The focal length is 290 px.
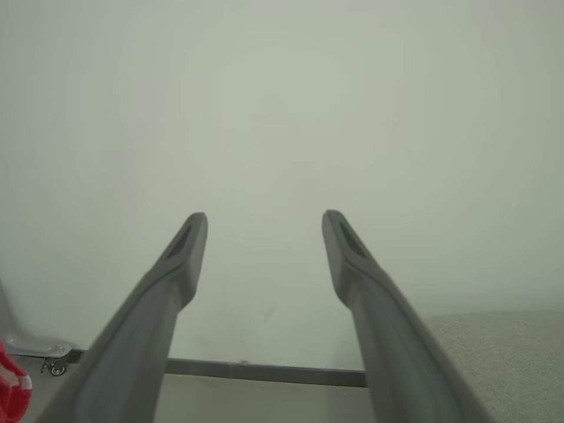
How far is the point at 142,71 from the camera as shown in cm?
56.6

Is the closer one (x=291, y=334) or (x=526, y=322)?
(x=526, y=322)

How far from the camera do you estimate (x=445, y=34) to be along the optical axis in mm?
514

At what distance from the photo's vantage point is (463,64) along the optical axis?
1.720ft

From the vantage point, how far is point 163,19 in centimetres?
53.9

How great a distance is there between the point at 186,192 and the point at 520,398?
59.8cm

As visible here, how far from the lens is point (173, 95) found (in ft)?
1.880

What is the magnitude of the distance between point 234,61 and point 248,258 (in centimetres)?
39.2

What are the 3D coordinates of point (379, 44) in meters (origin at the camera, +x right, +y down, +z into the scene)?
(0.161, -0.278, 0.526)

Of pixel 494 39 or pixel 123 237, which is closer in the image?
pixel 494 39

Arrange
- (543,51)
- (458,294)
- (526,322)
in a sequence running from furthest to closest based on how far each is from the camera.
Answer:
(458,294)
(543,51)
(526,322)

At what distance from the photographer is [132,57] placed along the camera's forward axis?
560mm

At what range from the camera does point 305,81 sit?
550 mm

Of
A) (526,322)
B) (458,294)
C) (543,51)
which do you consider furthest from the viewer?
(458,294)

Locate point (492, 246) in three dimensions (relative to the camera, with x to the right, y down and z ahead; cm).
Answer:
(40.7, 6.9, 60.0)

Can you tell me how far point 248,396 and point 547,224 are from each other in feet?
2.393

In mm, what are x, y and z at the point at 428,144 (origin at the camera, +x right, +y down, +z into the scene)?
(260, -119, 560)

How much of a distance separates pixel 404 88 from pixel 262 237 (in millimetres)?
378

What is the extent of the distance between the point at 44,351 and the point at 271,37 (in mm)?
943

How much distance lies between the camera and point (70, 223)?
2.159 ft

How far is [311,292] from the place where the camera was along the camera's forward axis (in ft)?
2.169

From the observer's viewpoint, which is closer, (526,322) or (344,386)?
(526,322)

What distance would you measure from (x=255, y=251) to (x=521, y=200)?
513 mm
